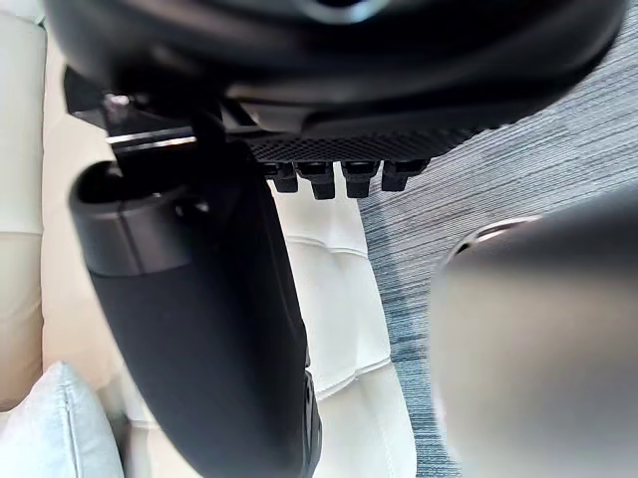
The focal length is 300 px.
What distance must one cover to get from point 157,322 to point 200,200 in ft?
0.072

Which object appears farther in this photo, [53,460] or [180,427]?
[53,460]

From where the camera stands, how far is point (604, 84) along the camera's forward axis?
0.500m

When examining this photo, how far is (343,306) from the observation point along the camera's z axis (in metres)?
0.399

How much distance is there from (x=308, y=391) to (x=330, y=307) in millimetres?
292

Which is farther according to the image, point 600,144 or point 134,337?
point 600,144

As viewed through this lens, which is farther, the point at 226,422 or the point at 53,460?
the point at 53,460

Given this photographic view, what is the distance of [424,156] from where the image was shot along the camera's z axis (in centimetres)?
8.4

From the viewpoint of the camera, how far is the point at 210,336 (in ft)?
0.171

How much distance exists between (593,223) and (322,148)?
2.40 inches

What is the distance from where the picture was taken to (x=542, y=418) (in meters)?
0.039

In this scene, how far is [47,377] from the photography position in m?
0.338

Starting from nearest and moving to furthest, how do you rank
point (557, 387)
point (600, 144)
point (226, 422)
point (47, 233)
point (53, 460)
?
point (557, 387) < point (226, 422) < point (53, 460) < point (600, 144) < point (47, 233)

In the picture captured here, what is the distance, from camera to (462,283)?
2.46 inches

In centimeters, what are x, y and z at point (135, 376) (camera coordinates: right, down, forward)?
(-3.8, 2.7, 6.0)

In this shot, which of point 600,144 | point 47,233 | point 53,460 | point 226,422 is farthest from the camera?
point 47,233

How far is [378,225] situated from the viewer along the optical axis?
685mm

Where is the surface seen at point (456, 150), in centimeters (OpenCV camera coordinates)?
(26.8, -19.1, 61.7)

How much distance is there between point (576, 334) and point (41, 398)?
18.50 inches

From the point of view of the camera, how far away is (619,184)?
1.548ft

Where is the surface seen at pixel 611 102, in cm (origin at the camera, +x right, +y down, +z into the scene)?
(48.0, -23.9, 49.2)

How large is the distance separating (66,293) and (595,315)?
0.739 m

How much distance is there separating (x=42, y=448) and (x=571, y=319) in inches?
17.81
